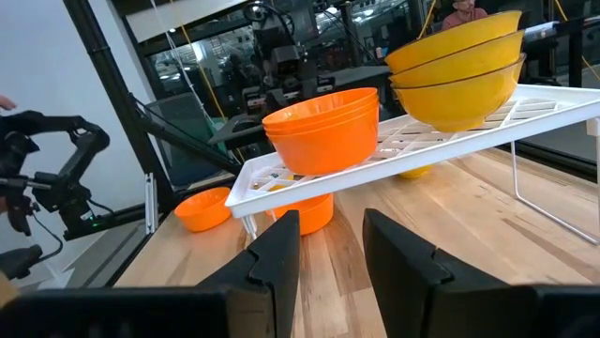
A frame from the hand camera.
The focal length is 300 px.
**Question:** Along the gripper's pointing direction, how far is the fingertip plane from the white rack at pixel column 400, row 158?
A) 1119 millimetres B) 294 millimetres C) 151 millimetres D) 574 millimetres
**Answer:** C

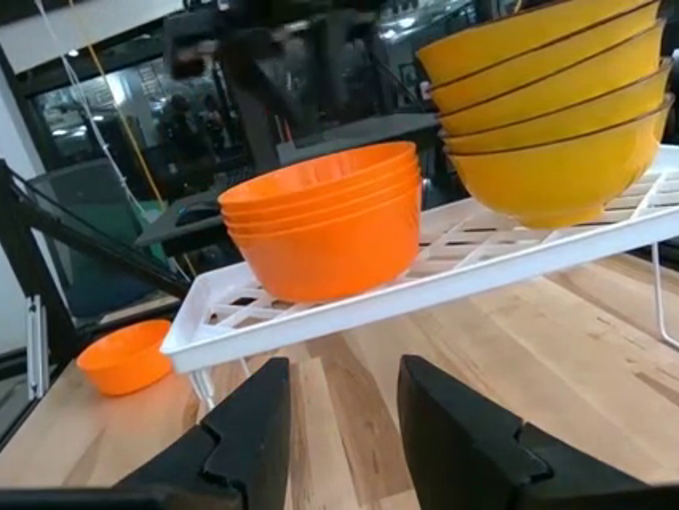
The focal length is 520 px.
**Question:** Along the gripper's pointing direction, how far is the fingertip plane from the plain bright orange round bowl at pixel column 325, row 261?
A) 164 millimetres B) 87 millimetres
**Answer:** A

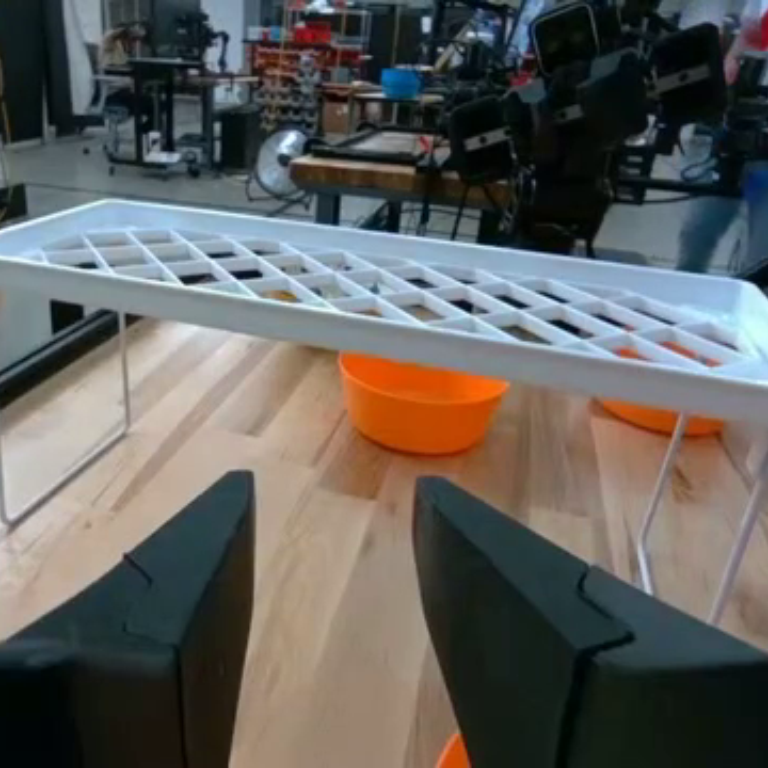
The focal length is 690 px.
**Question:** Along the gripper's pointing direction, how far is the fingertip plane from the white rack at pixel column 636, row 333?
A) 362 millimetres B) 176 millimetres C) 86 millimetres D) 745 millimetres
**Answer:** B

